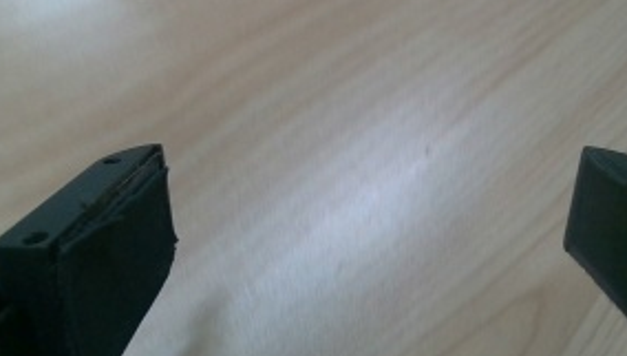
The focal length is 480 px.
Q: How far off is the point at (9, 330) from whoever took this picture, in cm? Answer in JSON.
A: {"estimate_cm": 6.7}
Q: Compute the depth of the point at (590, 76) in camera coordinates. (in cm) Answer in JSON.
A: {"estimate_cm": 17.8}
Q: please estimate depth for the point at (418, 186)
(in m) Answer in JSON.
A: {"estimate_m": 0.149}
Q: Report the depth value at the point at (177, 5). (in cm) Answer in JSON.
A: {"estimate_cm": 18.6}
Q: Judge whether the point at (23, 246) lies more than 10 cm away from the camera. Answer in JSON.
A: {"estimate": false}
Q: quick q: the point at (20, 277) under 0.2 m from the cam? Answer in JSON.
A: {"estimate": true}
